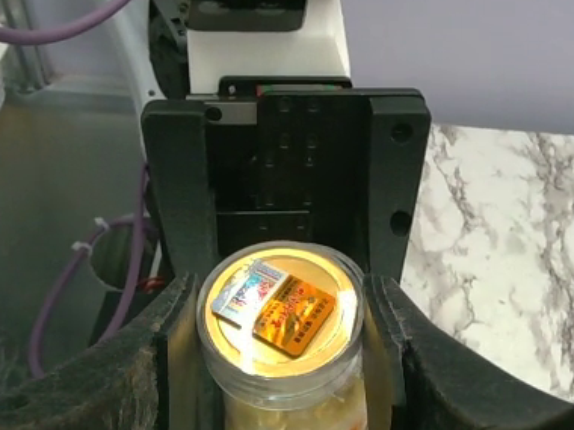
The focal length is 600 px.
In this image, the depth of pixel (499, 210) is roughly 64.5 cm.
The distance from the camera to pixel (278, 353) is 13.0 cm.
Pixel (388, 199) has a depth from the camera of 21.1 cm.
The z-distance from the camera to pixel (296, 359) is 13.0 cm.
The z-distance from the camera to pixel (556, 113) is 77.3 cm.
The vector from pixel (292, 160) to pixel (388, 199) has a length of 4.0 cm.
The 3D distance between pixel (573, 222) and pixel (278, 353) comes to 59.8 cm.
